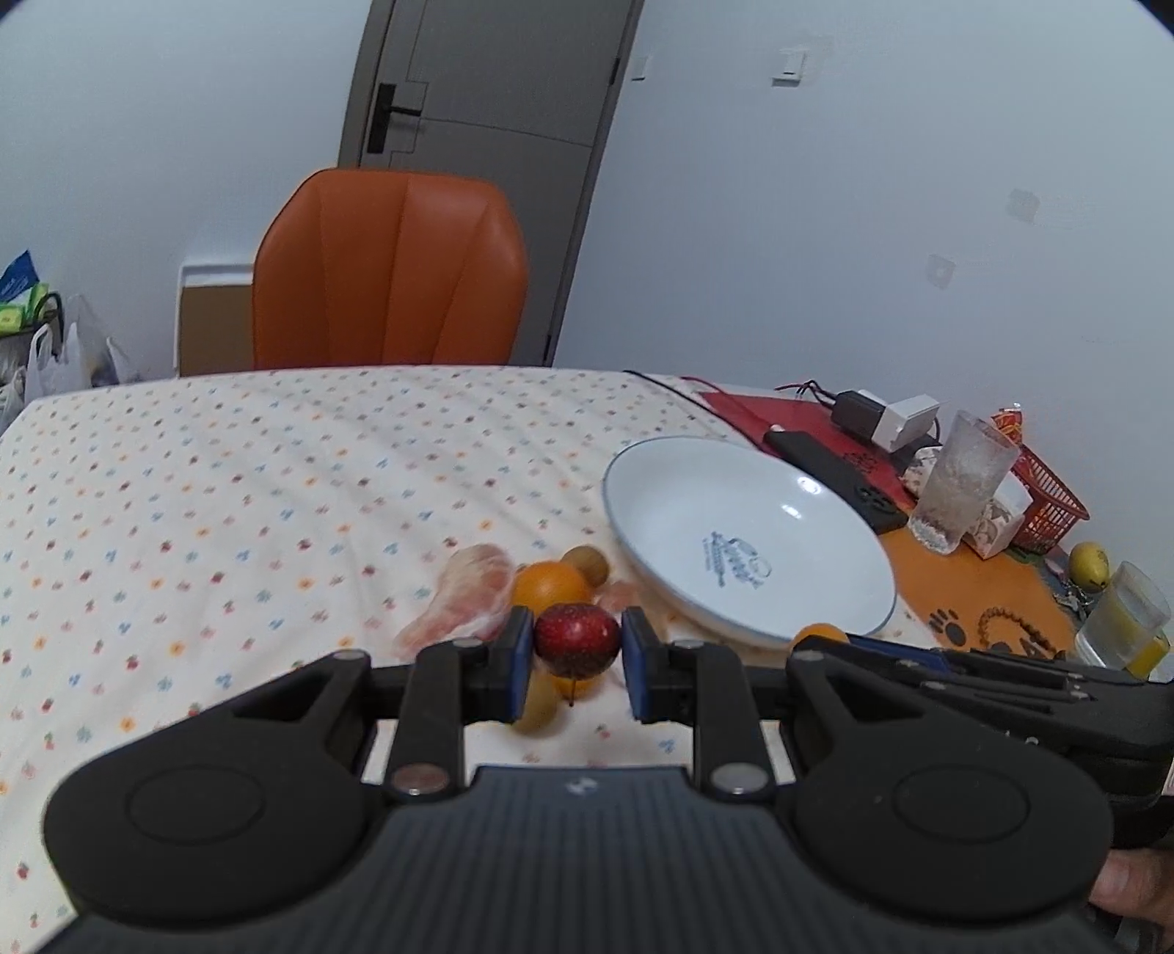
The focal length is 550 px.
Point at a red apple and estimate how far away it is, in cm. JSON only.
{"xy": [577, 637], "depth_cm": 14.0}
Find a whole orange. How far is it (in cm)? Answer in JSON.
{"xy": [544, 584], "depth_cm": 25.5}
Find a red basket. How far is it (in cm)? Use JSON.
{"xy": [1041, 514], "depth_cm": 48.1}
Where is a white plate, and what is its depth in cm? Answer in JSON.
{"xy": [756, 551], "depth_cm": 37.2}
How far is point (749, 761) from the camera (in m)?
0.064
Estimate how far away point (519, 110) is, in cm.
149.3
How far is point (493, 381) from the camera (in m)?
0.517
